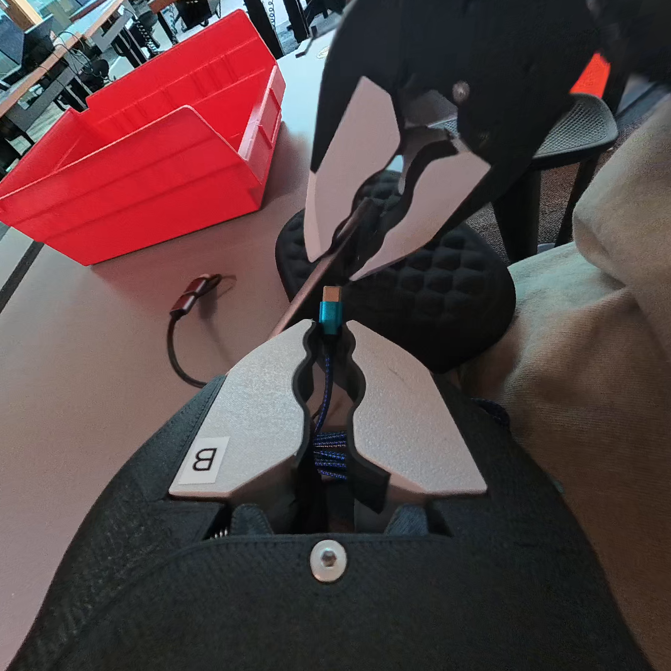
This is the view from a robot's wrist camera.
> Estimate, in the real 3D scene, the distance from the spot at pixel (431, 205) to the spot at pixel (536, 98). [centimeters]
5.2
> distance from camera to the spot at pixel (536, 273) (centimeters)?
20.8
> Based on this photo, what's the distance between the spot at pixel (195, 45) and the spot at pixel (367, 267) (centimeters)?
39.2
